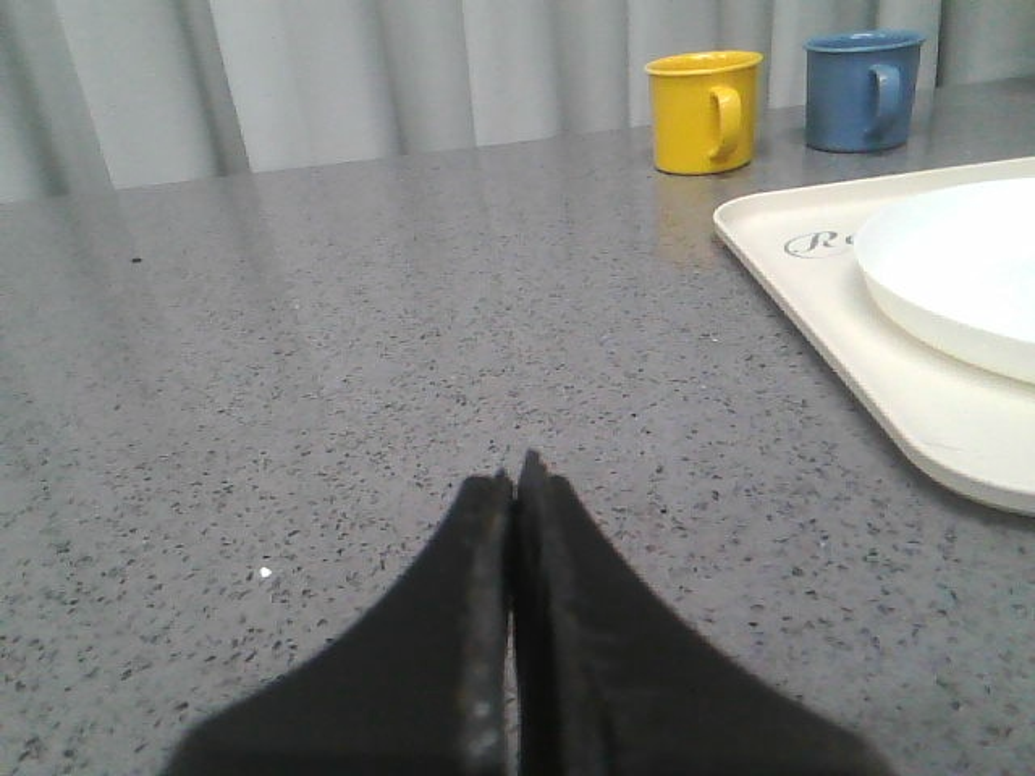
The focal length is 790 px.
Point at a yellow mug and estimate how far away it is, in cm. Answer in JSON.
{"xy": [702, 92], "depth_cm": 51.5}
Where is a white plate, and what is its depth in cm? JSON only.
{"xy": [946, 254], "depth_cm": 36.3}
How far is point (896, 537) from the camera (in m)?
0.210
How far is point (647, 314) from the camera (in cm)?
35.3
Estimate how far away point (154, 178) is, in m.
0.700
